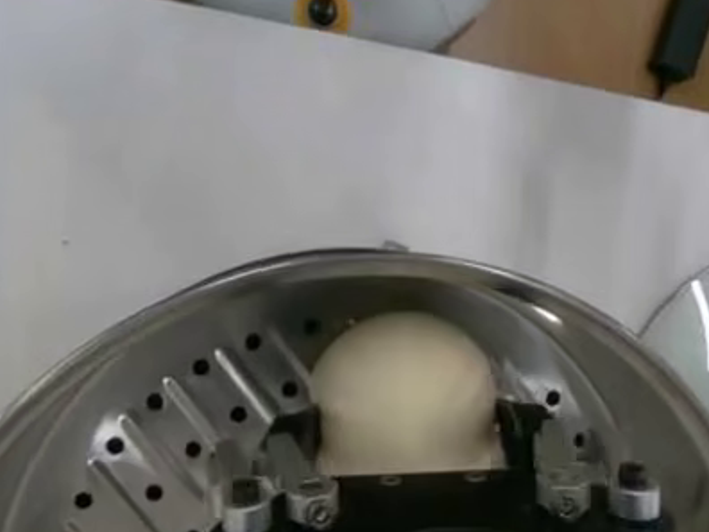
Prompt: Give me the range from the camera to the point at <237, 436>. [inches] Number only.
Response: 10

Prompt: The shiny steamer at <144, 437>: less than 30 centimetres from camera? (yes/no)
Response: Yes

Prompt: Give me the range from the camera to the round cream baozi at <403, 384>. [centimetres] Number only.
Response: 22

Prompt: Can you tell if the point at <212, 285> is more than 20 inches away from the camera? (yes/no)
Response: No

